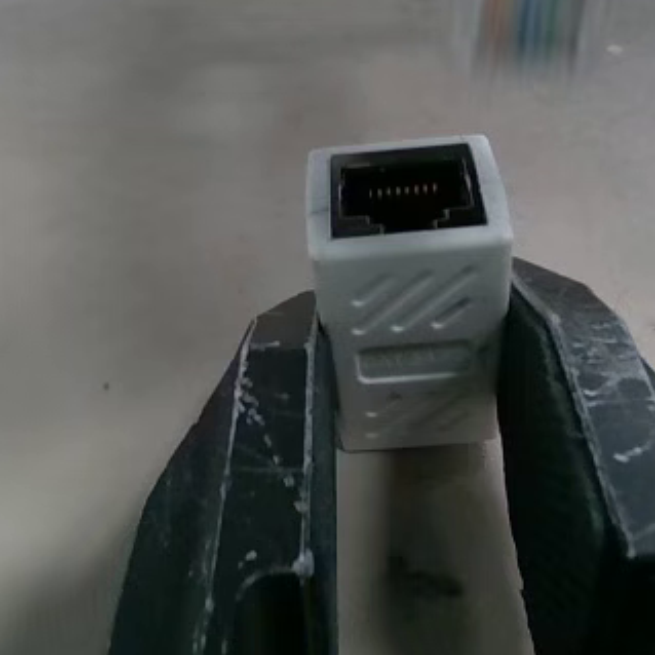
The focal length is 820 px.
[INFO] the white coupler width across (cm): 1.9
